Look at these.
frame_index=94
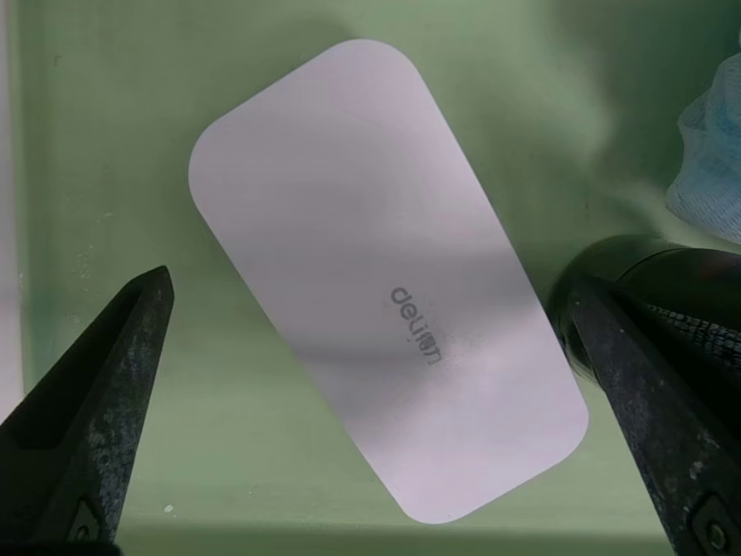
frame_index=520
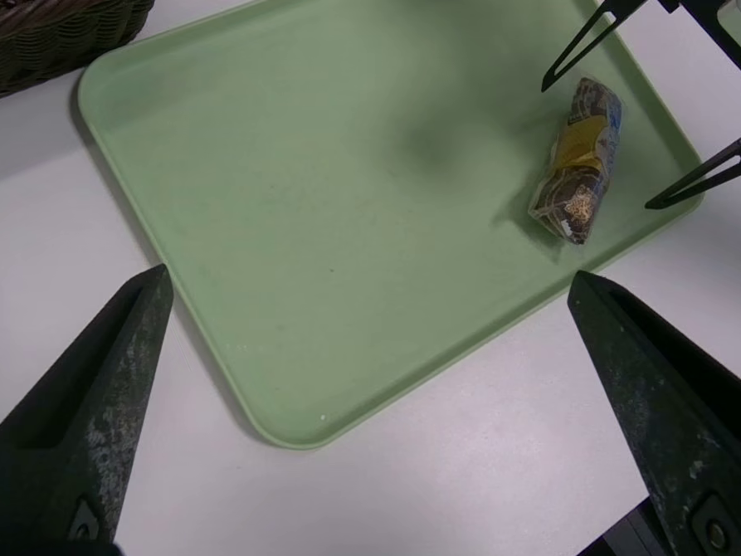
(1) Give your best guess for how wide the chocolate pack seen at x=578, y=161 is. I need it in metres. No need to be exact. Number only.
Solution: 0.04
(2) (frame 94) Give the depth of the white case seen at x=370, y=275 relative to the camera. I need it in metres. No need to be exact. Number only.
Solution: 0.13
